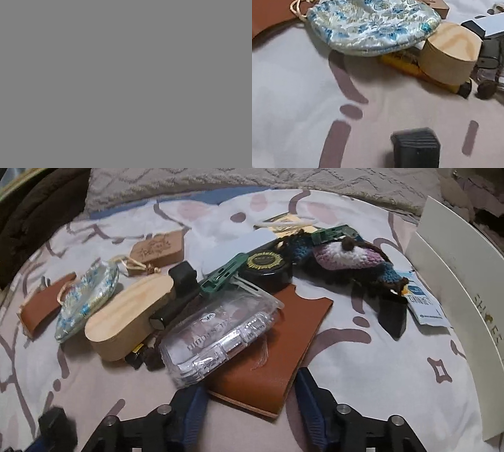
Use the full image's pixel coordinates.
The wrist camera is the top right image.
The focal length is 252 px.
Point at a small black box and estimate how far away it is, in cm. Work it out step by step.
Position in the image: (415, 159)
Opposite edges: (393, 162), (439, 158)
Size in the image = √((439 - 393)² + (162 - 158)²) = 46 px
Real size ≈ 2.1 cm
Depth = focal length × real size / size in the image = 252 × 2.1 / 46 = 11.5 cm
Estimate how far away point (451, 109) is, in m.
0.182
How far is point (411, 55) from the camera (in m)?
0.195
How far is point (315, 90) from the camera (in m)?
0.154
